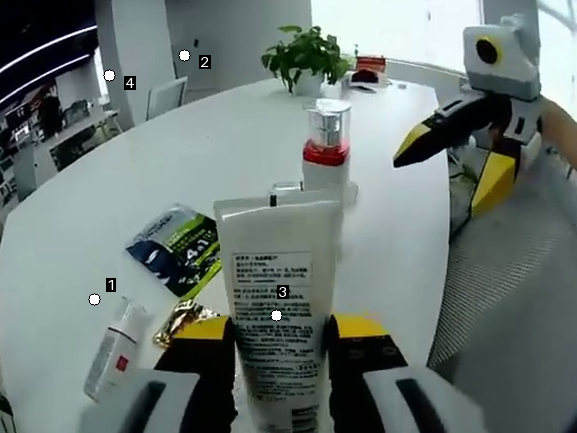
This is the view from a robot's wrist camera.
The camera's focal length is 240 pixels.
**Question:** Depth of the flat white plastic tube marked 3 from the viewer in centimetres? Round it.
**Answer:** Close to 10 cm.

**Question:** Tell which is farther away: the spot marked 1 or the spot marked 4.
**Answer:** The spot marked 4 is further away.

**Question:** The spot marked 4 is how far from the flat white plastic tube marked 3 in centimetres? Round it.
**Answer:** I'd say 322 cm.

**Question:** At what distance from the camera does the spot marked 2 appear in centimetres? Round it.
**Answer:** Its depth is about 264 cm.

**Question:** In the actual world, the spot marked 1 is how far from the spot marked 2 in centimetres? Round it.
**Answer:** My estimate is 369 cm.

